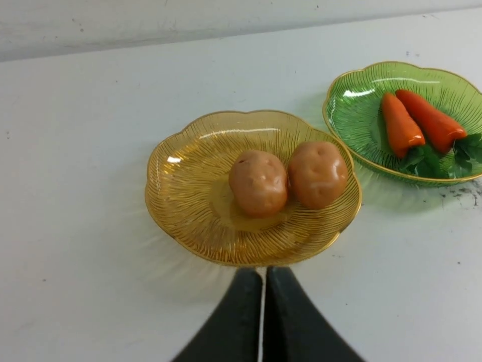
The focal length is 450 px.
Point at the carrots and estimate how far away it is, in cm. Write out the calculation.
Position in the image: (400, 126)
Edges: (386, 131), (409, 115)
Span in the image = √((409 − 386)² + (131 − 115)²) = 28 px
Actual span ≈ 3.6 cm
Distance from the camera = focal length × actual span / span in the image = 450 × 3.6 / 28 = 57.9 cm
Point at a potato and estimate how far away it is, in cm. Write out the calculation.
Position in the image: (258, 183)
Edges: (258, 150), (258, 217)
Span in the image = 217 − 150 = 67 px
Actual span ≈ 7.5 cm
Distance from the camera = focal length × actual span / span in the image = 450 × 7.5 / 67 = 50.4 cm
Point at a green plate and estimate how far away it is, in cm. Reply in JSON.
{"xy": [357, 115], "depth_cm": 65.3}
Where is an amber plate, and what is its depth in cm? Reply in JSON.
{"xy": [182, 191], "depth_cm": 53.7}
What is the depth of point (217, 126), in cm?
58.4
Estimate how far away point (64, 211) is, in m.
0.53
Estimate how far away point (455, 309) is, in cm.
46.6
